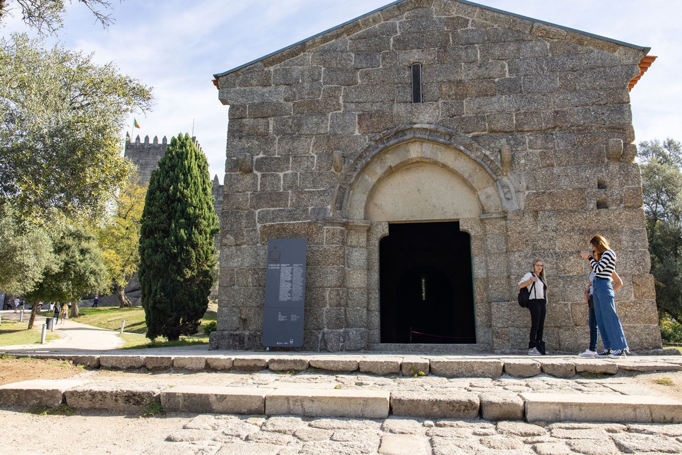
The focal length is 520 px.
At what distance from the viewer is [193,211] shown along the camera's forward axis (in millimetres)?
14723

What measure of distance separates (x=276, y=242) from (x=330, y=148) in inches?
77.8

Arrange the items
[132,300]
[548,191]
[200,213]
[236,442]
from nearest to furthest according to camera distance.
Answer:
[236,442] → [548,191] → [200,213] → [132,300]

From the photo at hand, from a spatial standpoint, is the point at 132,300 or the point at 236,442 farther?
the point at 132,300

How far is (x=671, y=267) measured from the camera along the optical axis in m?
17.1

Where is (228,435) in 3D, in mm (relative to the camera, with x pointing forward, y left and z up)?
(4545, 959, -1777)

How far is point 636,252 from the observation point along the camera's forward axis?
8491 millimetres

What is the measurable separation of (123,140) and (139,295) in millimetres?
30519

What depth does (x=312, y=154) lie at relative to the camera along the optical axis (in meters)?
9.55

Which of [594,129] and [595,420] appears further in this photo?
[594,129]

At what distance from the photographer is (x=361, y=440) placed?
4320mm

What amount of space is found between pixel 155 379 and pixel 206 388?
1231 millimetres

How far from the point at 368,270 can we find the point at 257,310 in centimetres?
207

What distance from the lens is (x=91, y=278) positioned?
24.0 metres

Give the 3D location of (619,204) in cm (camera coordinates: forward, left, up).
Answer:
(868, -464, 39)

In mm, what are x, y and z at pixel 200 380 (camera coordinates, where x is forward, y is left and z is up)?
(6299, 1671, -1811)

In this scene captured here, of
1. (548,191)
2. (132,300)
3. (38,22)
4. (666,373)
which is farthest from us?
(132,300)

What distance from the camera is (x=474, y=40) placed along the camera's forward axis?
9.56 metres

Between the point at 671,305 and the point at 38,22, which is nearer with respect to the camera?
the point at 38,22

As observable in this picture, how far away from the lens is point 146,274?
47.6 feet

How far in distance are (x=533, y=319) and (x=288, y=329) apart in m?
3.92

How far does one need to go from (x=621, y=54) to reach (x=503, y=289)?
4.64 meters

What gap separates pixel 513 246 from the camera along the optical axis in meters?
8.80
